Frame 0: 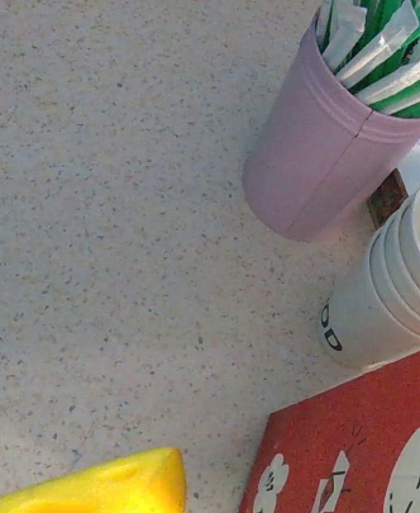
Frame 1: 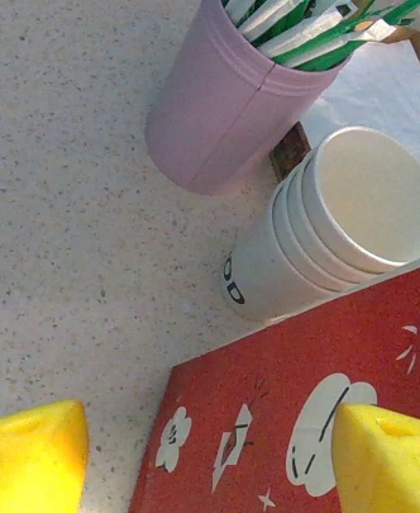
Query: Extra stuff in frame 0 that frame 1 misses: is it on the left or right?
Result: Left.
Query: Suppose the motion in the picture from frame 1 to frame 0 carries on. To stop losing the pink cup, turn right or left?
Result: Right.
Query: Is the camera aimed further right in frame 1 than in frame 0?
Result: Yes.
